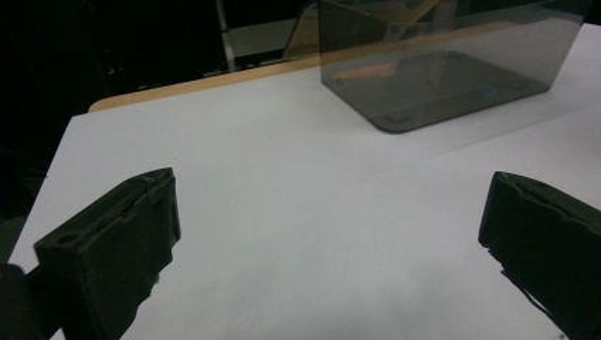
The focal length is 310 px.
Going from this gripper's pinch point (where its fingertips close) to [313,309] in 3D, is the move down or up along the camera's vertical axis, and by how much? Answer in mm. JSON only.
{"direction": "down", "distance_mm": 68}

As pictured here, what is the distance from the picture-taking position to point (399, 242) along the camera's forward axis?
7.71 inches

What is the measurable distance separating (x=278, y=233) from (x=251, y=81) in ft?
0.888

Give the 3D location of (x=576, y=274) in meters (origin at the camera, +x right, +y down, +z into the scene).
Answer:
(0.058, 0.022, 0.064)

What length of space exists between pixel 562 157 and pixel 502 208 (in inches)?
9.24

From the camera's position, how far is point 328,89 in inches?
15.03

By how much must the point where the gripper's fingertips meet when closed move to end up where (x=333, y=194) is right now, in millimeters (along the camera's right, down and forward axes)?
(16, 11, 121)

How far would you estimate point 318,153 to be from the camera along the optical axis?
0.277m

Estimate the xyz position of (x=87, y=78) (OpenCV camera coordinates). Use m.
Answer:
(-0.805, -0.347, 1.151)

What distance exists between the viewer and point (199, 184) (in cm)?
25.4

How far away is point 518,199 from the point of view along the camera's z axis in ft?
0.252

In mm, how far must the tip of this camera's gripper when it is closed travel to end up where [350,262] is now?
91

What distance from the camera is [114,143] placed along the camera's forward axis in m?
0.312

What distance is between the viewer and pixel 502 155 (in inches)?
10.21

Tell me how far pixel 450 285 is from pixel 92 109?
1.569 ft

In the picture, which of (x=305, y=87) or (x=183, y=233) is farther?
(x=305, y=87)

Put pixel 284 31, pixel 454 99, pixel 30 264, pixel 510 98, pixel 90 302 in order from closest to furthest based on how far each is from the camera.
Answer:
pixel 90 302
pixel 30 264
pixel 454 99
pixel 510 98
pixel 284 31

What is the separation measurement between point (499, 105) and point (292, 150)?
22.8 cm

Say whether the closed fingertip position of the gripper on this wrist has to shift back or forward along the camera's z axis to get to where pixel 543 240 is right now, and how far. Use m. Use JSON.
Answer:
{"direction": "back", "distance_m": 0.043}

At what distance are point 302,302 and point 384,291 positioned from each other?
4.6 centimetres

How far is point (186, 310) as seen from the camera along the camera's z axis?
16.9cm

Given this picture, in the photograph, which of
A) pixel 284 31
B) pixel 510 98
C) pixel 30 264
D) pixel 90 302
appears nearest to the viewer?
pixel 90 302

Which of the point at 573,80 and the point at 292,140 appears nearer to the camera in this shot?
the point at 292,140

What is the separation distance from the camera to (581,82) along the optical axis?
0.355m

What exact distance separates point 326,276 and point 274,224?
0.054 meters

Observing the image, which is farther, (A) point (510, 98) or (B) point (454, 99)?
(A) point (510, 98)

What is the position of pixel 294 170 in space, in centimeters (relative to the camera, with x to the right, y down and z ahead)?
(-0.5, 0.0, 26.0)
